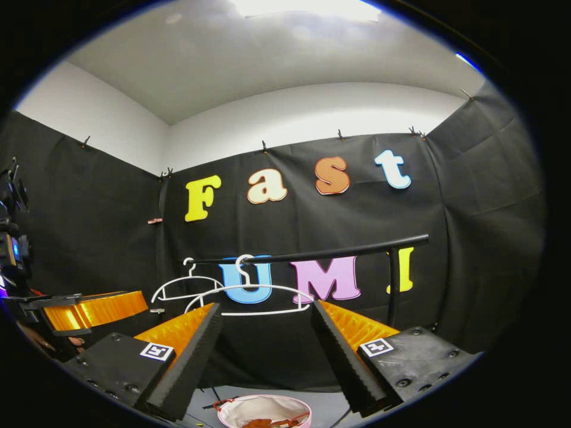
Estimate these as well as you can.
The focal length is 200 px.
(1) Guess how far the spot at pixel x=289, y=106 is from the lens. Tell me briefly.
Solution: Close to 1.66 m.
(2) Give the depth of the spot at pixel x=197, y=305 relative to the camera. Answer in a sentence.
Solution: That's 0.92 m.
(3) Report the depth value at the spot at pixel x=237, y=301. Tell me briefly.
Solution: 0.89 m or so.
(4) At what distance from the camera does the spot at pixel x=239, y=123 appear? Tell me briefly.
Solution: Depth: 1.68 m.
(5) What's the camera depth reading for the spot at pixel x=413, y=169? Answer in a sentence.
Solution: I'd estimate 0.96 m.
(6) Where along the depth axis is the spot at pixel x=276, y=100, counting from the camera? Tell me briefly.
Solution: Estimated at 1.73 m.
